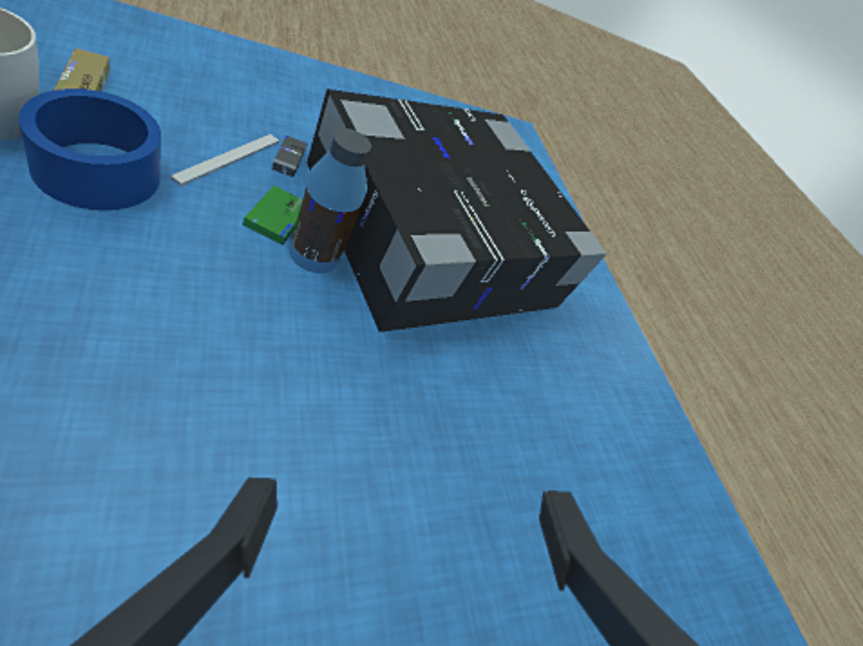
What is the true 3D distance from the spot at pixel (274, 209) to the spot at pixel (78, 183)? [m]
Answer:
0.15
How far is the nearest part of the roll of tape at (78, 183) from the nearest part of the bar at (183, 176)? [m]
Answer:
0.01
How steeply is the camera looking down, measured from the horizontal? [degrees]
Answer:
46
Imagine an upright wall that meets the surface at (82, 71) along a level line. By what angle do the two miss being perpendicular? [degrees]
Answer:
0
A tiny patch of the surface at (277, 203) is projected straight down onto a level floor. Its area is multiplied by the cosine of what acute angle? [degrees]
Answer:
0
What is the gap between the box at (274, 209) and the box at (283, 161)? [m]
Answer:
0.04
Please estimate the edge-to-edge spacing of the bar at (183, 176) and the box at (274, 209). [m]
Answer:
0.05
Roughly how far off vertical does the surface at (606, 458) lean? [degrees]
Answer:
90
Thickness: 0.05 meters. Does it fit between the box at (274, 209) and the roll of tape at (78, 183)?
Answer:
yes
